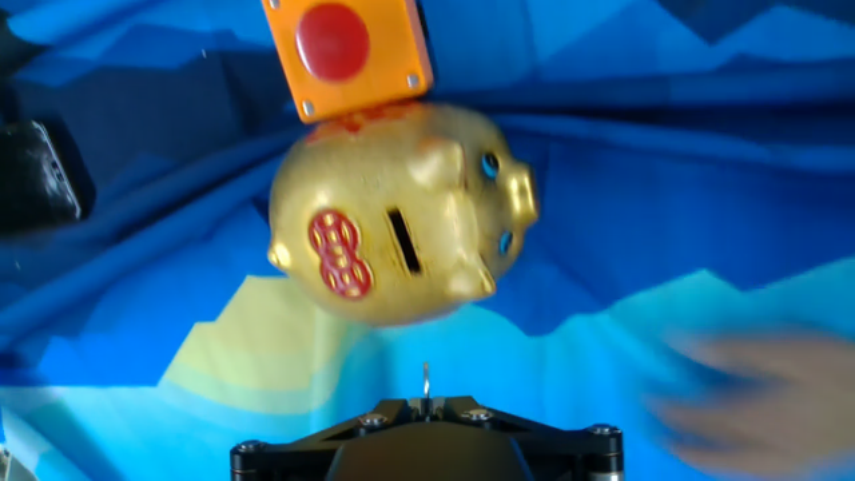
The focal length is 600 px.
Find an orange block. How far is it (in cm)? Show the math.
Location: (352, 48)
Edges: (282, 63), (421, 28)
Apparent size = sqrt((421 - 282)^2 + (63 - 28)^2) = 143 px
Physical size: about 8.0 cm
Distance = focal length * physical size / apparent size = 600 * 8.0 / 143 = 33.6 cm
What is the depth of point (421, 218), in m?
0.314
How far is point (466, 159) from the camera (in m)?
0.317
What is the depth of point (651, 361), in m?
0.455
